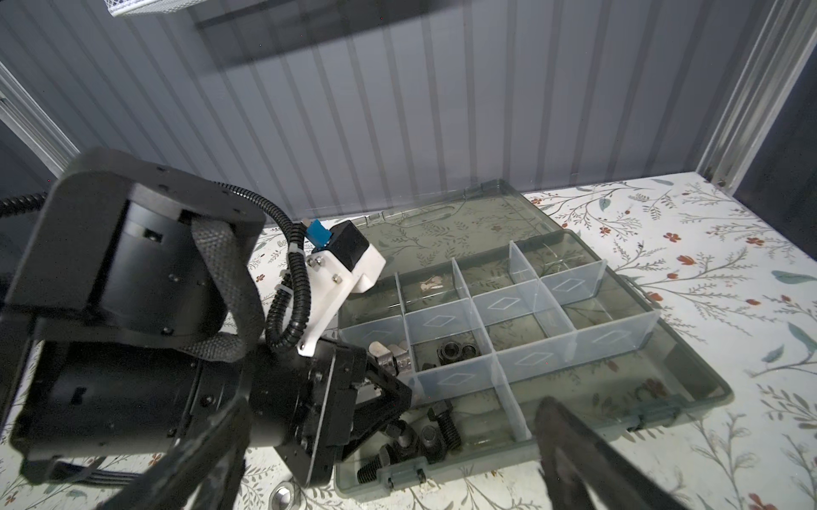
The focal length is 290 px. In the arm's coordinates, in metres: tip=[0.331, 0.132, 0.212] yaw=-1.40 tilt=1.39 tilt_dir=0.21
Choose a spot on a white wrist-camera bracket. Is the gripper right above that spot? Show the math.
White wrist-camera bracket: at (341, 287)
Spot straight below the gripper: below the picture
Offset right in the picture ≈ -0.043 m
Offset up in the picture ≈ 0.102 m
Picture right, in the arm's axes = (cos(yaw), sin(yaw)) = (cos(-1.40), sin(-1.40)) = (0.170, -0.985)
Picture up, in the arm's axes = (-sin(yaw), cos(yaw)) = (0.985, 0.170)
Move = offset right × picture right + offset up × picture up = -0.043 × (0.170, -0.985) + 0.102 × (0.985, 0.170) = (0.093, 0.060) m
New position = tip + move = (0.331, 0.132) + (0.093, 0.060) = (0.424, 0.192) m
Length of the move = √(0.093² + 0.060²) = 0.111 m
Lined up (within 0.02 m)? 0.111 ≥ 0.02, so no
